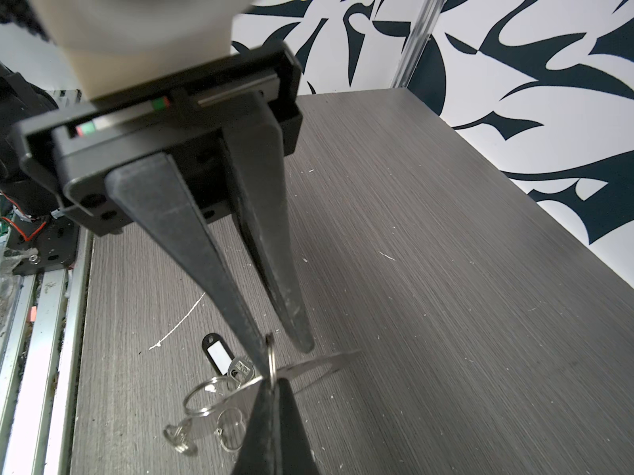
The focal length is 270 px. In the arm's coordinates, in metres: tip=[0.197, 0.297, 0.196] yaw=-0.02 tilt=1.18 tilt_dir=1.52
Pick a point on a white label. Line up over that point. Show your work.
White label: at (216, 350)
Where the gripper would land: (260, 447)
Offset right in the image ≈ -0.051 m
Offset up in the image ≈ 0.076 m
Image right, in the arm's axes = (cos(yaw), sin(yaw)) = (cos(-0.02), sin(-0.02)) = (1.000, -0.020)
Image up, in the arm's axes = (-sin(yaw), cos(yaw)) = (0.020, 1.000)
Move = offset right × image right + offset up × image up = -0.051 × (1.000, -0.020) + 0.076 × (0.020, 1.000) = (-0.049, 0.077) m
Target = tip + move = (0.197, 0.297) + (-0.049, 0.077) = (0.148, 0.374) m
Length of the move = √((-0.049)² + 0.077²) = 0.091 m
Lined up to begin with (within 0.02 m)? 0.091 ≥ 0.02, so no
